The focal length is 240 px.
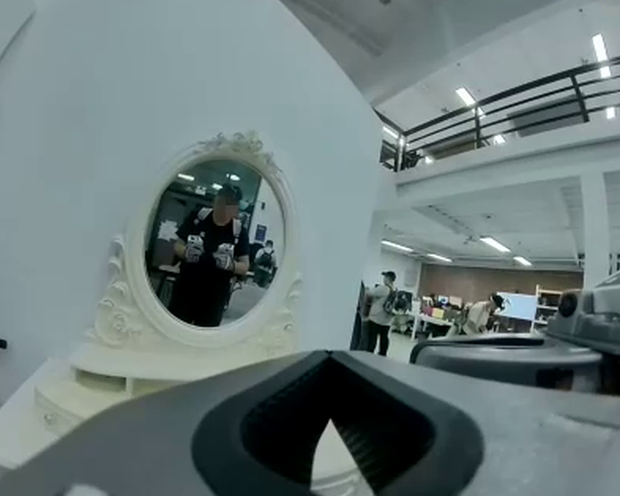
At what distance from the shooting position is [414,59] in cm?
322.6

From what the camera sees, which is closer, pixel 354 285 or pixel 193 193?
pixel 193 193

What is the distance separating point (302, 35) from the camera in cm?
86.1

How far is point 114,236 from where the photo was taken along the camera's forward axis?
0.582m

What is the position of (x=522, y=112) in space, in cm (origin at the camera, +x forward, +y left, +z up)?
(197.2, -254.6, 160.8)

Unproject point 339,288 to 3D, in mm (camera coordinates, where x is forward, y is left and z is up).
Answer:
(1003, -127, -173)

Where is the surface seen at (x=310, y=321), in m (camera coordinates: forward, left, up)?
(0.919, 0.002, -0.289)

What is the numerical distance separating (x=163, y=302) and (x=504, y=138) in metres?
3.672

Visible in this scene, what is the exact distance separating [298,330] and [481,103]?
3.548 meters

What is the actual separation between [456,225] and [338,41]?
4191 millimetres

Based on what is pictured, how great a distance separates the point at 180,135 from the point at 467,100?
18.145ft

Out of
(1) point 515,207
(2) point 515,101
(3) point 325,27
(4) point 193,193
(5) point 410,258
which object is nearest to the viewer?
(4) point 193,193

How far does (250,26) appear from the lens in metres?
0.738

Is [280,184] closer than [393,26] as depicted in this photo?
Yes

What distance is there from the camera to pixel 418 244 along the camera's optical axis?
4741 millimetres

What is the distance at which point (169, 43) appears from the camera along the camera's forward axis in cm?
60.5

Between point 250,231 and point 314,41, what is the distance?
37.16 inches

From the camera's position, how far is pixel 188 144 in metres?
0.668

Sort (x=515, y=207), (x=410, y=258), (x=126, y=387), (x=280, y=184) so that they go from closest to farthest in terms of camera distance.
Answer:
(x=126, y=387), (x=280, y=184), (x=515, y=207), (x=410, y=258)

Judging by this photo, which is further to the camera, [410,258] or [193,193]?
[410,258]

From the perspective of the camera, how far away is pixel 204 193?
28.64 inches

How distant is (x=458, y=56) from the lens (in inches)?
106.10

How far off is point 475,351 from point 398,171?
12.682 ft
